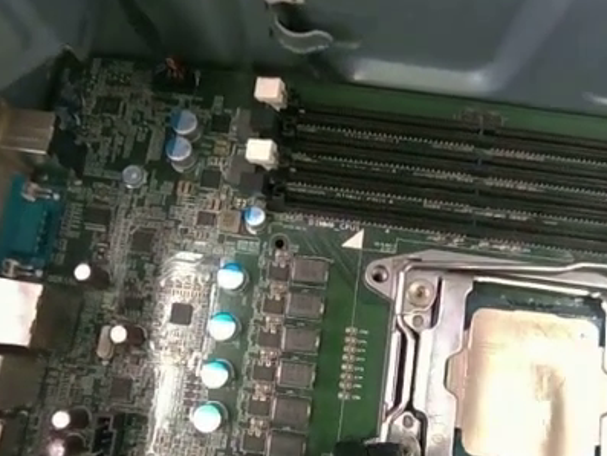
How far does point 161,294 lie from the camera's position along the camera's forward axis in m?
0.189

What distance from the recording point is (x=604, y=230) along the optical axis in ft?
0.618

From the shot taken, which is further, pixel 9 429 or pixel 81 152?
pixel 81 152

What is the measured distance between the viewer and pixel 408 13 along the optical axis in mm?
170

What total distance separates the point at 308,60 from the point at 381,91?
26 millimetres

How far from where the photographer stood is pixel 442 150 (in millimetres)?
195

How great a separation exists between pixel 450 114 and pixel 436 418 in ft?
0.317

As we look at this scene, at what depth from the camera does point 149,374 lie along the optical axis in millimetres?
183

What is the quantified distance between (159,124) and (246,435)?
102 mm

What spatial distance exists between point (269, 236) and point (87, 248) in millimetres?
57

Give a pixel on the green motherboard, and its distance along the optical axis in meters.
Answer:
(146, 323), 0.187 meters

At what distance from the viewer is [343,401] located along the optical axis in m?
0.180

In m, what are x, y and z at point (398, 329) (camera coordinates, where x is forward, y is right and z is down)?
(0.181, 0.028, 0.030)

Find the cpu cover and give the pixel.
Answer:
(430, 369)

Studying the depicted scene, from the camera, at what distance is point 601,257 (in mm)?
187

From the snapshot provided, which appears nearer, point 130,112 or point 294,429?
point 294,429

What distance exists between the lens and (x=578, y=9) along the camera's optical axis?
0.497 ft

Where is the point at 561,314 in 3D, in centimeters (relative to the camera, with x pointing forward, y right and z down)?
(18.0, 7.8, 2.6)
